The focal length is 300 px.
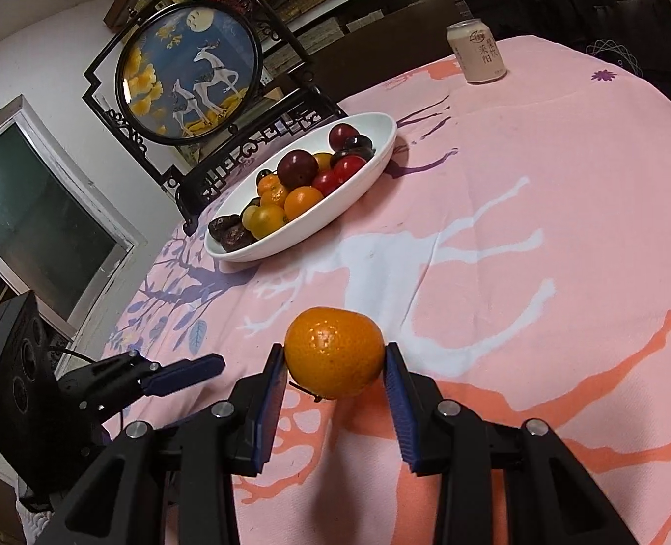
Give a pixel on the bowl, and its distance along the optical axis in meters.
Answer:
(381, 151), 0.240 meters

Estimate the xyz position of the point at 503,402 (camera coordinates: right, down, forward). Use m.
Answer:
(0.070, 0.054, 0.103)

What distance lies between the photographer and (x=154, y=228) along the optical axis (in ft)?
4.345

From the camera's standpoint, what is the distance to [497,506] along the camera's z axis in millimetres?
74

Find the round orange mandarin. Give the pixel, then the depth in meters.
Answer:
(334,351), 0.107 meters

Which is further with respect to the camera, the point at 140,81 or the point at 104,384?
the point at 140,81

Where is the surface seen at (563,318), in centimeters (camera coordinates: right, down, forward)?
(10.3, 2.0, 10.7)

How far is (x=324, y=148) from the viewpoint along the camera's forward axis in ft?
1.316

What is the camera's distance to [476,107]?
0.273 meters

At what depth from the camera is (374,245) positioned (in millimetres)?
220

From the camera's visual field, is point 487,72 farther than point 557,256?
Yes

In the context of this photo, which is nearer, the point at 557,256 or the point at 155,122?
the point at 557,256

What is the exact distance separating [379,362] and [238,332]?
16.3 cm

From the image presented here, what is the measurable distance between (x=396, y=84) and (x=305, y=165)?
0.386 metres

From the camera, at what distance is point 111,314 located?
1.099 m

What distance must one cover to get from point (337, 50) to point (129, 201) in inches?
46.64

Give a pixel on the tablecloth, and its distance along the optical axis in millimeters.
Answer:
[563, 161], 157 millimeters

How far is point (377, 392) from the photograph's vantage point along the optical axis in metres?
0.141

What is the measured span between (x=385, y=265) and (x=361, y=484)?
0.442ft

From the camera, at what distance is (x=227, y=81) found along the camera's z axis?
0.470m
